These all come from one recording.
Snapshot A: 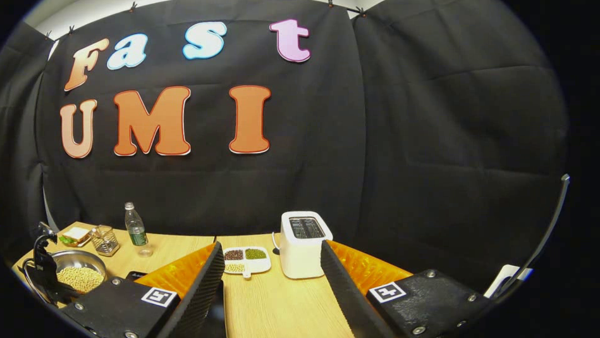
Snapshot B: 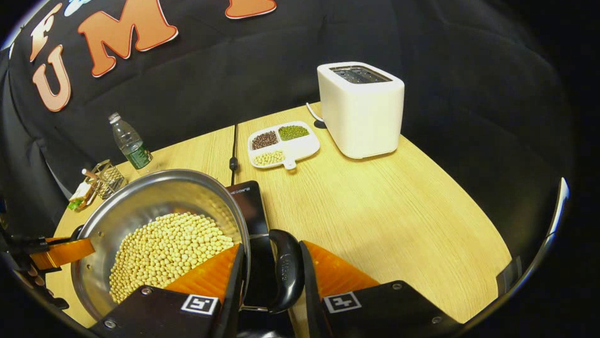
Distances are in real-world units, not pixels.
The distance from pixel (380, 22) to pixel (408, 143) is 57.7 cm.
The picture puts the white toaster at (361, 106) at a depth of 28.6 cm.
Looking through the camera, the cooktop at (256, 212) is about 26.5 cm away.
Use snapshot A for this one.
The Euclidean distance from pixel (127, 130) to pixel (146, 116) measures 11.5 cm.
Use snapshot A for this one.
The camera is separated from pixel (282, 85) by 79.7 cm.
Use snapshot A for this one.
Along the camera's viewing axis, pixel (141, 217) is 67.8 cm out.
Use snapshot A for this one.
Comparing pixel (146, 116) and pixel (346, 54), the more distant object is pixel (346, 54).
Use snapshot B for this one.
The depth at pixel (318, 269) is 10.5 cm.
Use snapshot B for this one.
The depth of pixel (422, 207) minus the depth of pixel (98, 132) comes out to -21.9 cm.
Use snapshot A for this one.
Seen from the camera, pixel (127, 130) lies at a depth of 60.2 cm.
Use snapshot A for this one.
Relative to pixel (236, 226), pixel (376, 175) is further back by 12.6 cm.
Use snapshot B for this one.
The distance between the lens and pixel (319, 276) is 9.7 cm.
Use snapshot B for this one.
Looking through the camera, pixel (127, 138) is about 33.7 cm away.
